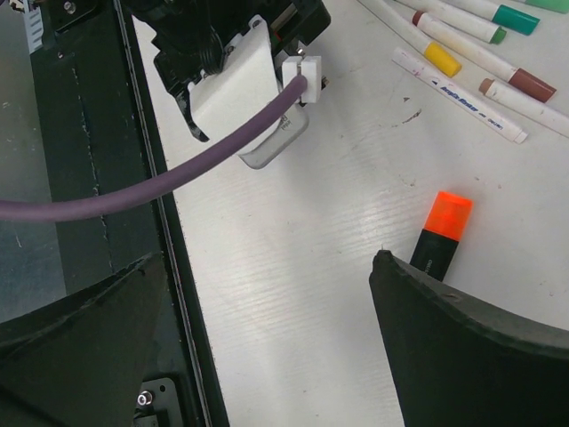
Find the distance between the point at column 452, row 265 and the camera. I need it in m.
It's roughly 0.301 meters from the lens.
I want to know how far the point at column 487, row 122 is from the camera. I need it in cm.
Depth: 29.9 centimeters.
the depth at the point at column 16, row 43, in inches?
The point at column 16, row 43 sits about 18.7 inches away.
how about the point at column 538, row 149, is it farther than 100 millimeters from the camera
Yes.
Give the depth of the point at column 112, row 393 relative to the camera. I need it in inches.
Its depth is about 3.9 inches.
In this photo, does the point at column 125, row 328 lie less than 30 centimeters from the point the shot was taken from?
Yes.
